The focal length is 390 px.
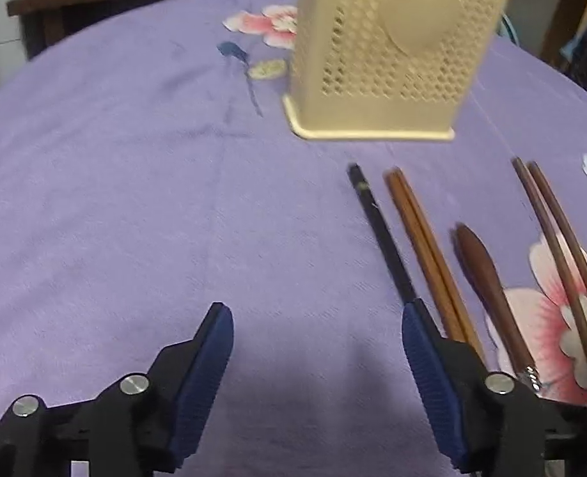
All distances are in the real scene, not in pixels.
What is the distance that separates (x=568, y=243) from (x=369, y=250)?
0.497 feet

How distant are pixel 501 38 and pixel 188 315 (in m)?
0.63

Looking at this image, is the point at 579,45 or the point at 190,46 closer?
the point at 190,46

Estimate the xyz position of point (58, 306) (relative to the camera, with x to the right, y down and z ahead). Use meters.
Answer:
(-0.112, 0.034, 0.161)

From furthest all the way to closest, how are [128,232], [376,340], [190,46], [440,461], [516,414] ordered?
[190,46]
[128,232]
[376,340]
[440,461]
[516,414]

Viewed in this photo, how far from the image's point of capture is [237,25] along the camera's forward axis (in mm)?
402

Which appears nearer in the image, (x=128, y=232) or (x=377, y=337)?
(x=377, y=337)

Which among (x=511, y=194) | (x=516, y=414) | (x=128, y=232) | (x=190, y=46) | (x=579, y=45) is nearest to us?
(x=516, y=414)

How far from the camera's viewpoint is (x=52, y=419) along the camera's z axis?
70 millimetres

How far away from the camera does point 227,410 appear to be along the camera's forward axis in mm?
144

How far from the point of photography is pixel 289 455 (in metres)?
0.13

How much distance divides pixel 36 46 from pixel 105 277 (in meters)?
0.88

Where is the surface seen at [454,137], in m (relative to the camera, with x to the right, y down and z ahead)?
(0.130, -0.081, 0.292)

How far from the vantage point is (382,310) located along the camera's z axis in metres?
0.18

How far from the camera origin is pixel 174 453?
2.64 inches

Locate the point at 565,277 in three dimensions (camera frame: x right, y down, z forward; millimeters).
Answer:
(169, 28, 203)

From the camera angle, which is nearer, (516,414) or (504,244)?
(516,414)

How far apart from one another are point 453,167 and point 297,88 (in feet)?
0.41

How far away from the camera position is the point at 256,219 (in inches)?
8.34

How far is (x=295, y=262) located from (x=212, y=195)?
0.06 metres

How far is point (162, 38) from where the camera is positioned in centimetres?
36.5

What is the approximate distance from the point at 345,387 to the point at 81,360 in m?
0.11

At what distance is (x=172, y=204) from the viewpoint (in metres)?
0.21
